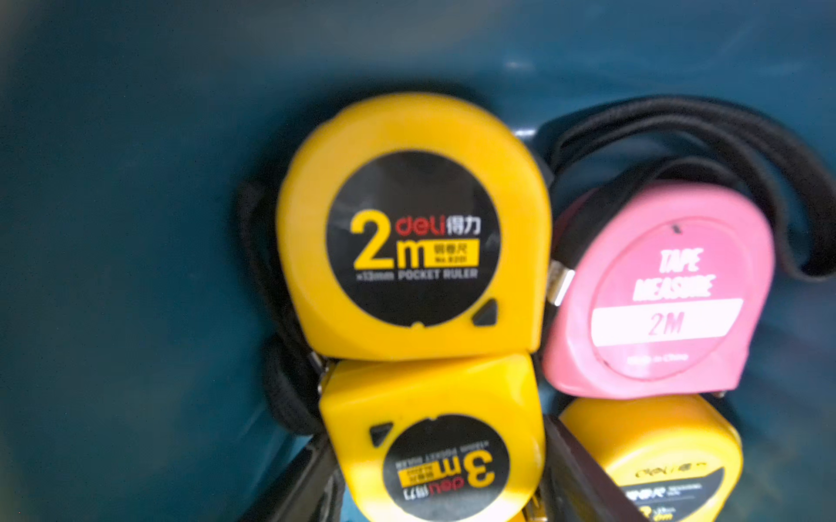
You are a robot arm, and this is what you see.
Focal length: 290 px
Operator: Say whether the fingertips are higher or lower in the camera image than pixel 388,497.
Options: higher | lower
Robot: higher
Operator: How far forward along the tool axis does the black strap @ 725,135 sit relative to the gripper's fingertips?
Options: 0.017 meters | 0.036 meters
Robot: 0.017 meters
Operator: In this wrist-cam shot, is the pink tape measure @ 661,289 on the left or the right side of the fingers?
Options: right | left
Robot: right
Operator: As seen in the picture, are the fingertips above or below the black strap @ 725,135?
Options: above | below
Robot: below
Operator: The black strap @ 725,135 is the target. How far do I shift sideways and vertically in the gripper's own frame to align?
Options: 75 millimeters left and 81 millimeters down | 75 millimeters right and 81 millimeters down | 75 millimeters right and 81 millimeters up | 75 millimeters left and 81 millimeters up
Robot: 75 millimeters right and 81 millimeters up
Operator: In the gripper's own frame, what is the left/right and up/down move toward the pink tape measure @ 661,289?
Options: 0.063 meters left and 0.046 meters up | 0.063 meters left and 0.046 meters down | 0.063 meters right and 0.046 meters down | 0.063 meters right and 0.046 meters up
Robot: 0.063 meters right and 0.046 meters up
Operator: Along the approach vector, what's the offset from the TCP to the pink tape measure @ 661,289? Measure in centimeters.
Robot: 0.6 centimeters
